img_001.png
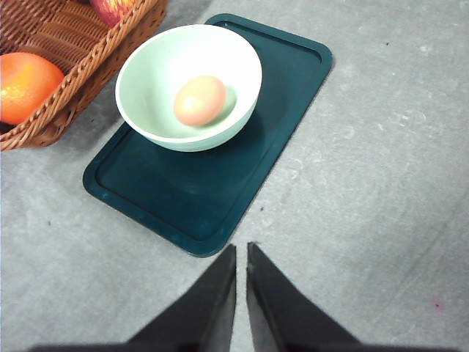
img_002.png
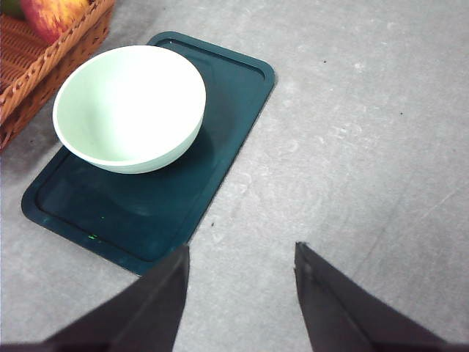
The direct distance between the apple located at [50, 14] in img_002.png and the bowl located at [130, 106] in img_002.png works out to 12.8 cm.
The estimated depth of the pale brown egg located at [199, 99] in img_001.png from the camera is 31.6 cm.
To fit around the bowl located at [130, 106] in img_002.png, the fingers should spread 12.7 cm.
